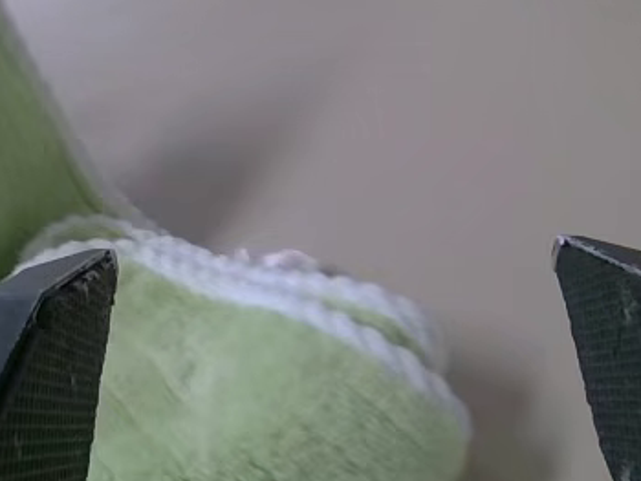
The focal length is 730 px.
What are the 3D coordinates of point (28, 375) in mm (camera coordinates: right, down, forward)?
(-28, 13, 68)

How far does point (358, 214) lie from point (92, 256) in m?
0.168

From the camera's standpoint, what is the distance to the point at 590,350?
0.096 metres

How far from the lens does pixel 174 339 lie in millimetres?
182

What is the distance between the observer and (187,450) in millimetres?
154

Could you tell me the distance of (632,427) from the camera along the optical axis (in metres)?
0.085

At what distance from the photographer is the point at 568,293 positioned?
0.103 metres

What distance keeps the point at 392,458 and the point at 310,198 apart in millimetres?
138

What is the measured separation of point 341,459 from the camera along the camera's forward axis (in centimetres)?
14.8

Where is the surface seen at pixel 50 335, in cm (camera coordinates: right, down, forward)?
(-2.8, 1.0, 7.4)

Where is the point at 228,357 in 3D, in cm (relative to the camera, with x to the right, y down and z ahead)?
(-2.2, 2.8, 17.0)

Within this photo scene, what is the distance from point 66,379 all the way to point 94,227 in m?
0.174

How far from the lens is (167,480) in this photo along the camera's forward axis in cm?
15.0

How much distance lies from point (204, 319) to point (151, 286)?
2.7 centimetres

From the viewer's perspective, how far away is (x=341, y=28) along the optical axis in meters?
0.374

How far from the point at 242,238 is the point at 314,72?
0.119 m

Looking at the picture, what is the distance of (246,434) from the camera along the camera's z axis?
152 mm
